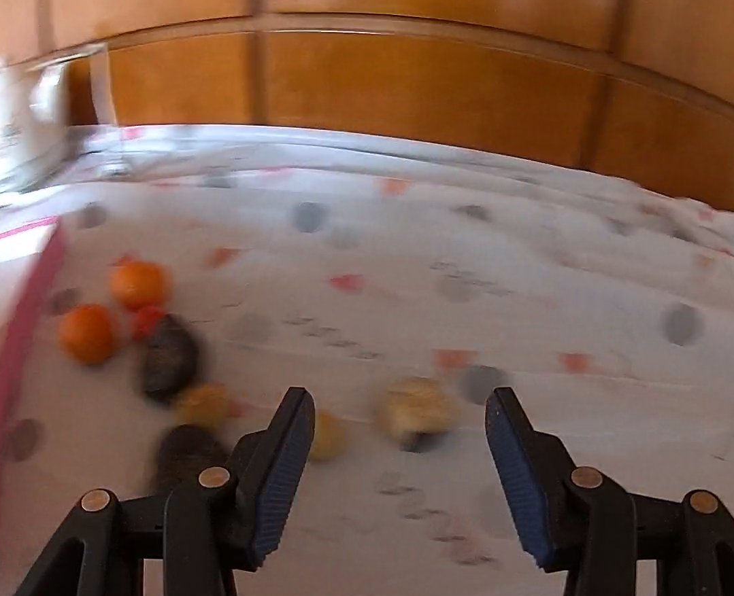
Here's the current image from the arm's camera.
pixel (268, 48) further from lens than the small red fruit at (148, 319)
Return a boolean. true
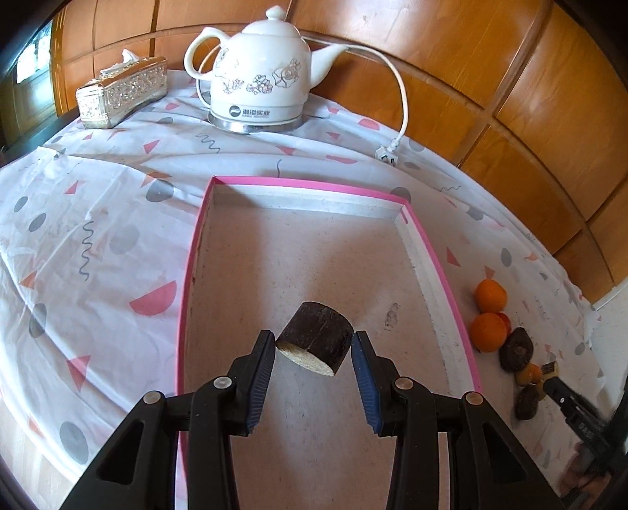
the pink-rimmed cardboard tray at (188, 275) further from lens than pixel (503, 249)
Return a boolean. false
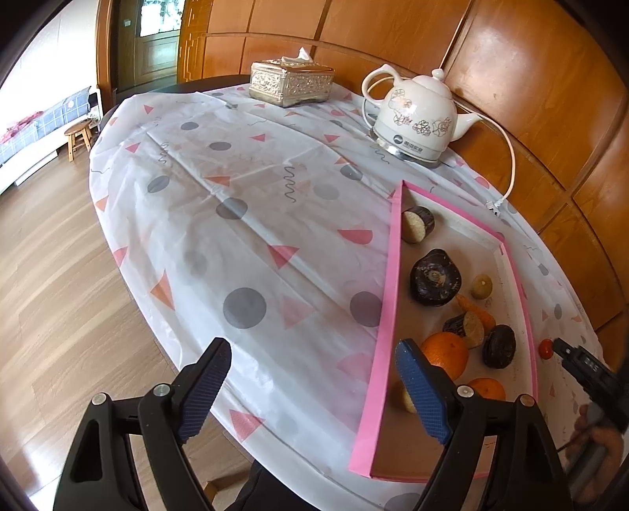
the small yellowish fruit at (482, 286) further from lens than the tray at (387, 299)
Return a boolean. true
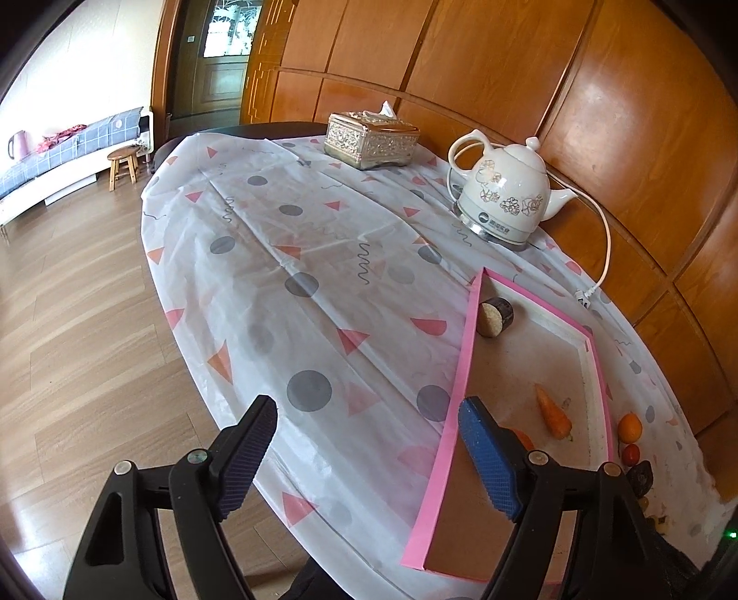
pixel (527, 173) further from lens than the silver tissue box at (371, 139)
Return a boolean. false
